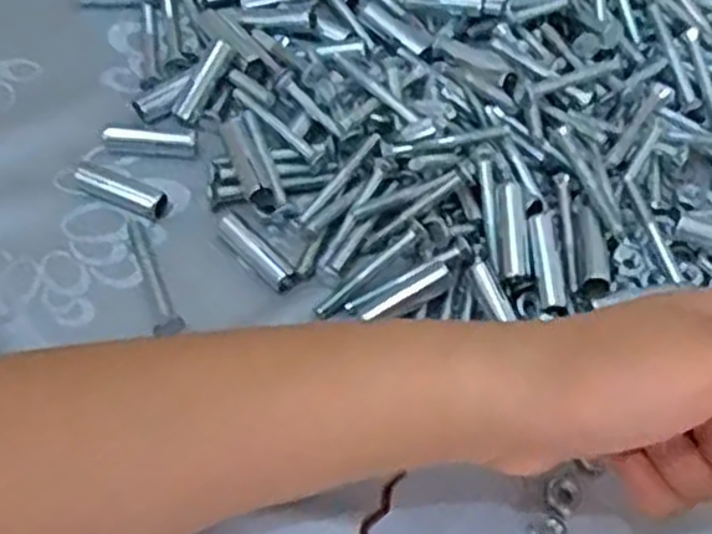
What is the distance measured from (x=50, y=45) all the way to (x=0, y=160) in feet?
0.227

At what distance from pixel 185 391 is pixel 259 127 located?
16.0 cm

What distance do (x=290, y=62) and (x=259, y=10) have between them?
0.049 metres

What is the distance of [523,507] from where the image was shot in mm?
309

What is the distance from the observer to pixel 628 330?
24.0 centimetres

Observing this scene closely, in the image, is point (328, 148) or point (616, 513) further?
point (328, 148)

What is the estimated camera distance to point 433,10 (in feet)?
1.404

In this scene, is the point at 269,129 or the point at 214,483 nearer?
the point at 214,483

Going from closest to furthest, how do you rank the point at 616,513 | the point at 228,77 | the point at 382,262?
the point at 616,513 < the point at 382,262 < the point at 228,77

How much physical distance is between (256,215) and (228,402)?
126 mm

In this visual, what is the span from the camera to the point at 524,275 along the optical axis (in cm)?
33.8

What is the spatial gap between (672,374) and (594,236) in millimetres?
137

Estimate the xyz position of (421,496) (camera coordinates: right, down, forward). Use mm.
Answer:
(24, 82, 309)

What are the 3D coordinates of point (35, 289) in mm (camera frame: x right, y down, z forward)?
(-125, 9, 342)

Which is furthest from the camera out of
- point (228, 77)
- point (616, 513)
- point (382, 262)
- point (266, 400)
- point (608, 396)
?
point (228, 77)

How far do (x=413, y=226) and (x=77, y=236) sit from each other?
13.8 centimetres

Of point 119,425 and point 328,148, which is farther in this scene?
point 328,148

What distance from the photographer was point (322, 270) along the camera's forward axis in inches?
13.89

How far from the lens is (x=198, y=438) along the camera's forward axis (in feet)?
0.853

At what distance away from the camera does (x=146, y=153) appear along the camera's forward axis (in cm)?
38.1

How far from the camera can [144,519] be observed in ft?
0.880

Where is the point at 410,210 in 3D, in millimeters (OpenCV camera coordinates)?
(23, -24, 358)

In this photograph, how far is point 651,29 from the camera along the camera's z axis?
428 millimetres
